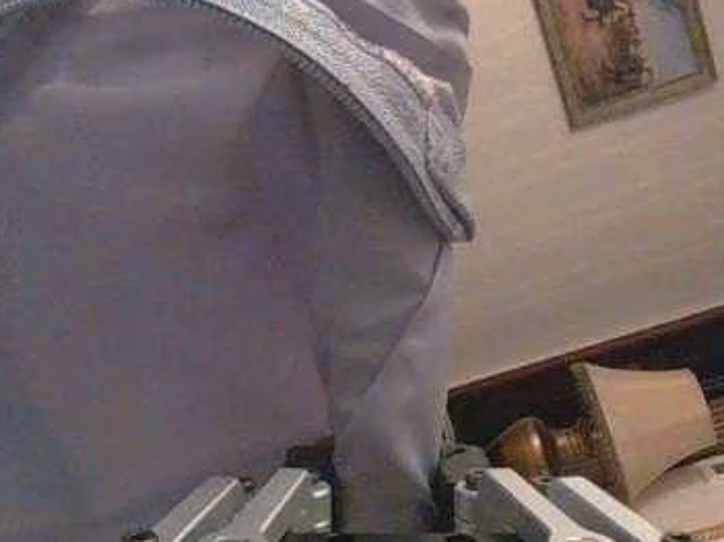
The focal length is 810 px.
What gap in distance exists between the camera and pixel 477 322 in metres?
3.791

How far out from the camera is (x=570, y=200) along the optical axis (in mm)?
3622

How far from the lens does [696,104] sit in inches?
137.04

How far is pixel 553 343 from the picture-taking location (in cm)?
378.7

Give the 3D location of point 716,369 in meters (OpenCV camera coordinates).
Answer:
(1.561, 0.438, 3.579)

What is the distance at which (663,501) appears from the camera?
241.4cm

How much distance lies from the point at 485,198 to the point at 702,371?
1219mm

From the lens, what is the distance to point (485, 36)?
3.427 meters

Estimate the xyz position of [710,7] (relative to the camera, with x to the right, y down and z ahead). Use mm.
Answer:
(1447, -1098, 3381)

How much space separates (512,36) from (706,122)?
914 mm

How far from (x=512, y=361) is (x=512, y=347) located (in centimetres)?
7.2

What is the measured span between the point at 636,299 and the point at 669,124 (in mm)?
793

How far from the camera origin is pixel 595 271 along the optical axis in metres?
3.691

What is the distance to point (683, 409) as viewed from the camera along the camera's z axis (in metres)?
2.327

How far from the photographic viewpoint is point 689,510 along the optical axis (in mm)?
2338

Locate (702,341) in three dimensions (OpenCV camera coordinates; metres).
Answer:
(1.497, 0.310, 3.580)

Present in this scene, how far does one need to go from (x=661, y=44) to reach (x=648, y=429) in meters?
1.854
